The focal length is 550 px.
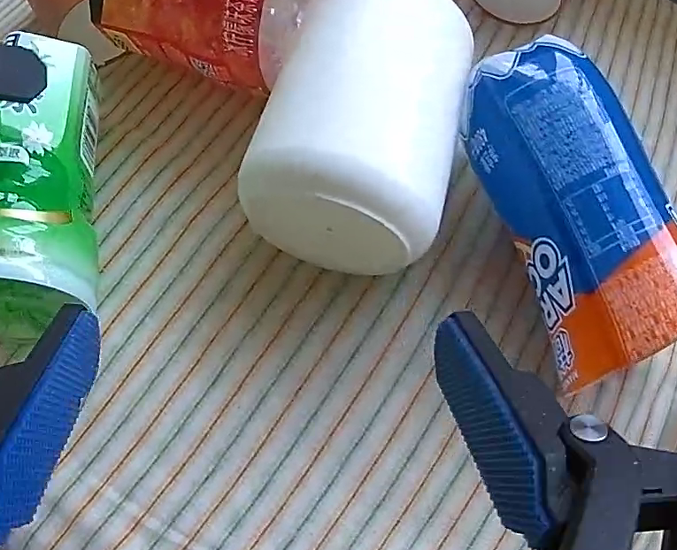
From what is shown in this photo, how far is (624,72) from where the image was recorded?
0.821 ft

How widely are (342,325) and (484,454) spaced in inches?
4.38

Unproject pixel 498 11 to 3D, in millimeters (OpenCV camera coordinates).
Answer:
(89, -134, 255)

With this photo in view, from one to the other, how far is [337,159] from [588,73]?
0.099 metres

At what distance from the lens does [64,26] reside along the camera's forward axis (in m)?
0.209

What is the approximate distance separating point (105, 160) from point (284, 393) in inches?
5.15

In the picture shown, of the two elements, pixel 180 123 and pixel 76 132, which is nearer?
pixel 76 132

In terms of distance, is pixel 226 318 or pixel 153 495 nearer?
pixel 153 495

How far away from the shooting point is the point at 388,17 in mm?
171

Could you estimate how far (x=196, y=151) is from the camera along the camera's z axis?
22.9cm

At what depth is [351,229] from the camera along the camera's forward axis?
0.168 m

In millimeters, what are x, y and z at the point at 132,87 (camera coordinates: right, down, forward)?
(-101, -91, 244)

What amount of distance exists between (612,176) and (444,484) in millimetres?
117

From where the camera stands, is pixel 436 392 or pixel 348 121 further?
pixel 436 392

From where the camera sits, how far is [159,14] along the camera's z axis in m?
0.191

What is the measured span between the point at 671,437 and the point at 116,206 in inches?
9.88

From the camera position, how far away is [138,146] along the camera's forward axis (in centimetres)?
22.9

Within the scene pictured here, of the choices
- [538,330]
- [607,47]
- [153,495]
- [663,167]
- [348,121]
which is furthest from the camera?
[607,47]

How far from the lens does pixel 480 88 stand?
7.27 inches

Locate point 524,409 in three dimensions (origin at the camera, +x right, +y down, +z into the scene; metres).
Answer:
(0.032, 0.024, 0.087)

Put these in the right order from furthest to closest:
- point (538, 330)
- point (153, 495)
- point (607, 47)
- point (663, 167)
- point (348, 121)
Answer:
point (607, 47) > point (663, 167) > point (538, 330) > point (153, 495) > point (348, 121)

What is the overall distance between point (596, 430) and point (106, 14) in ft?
0.769

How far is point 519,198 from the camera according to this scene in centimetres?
17.8
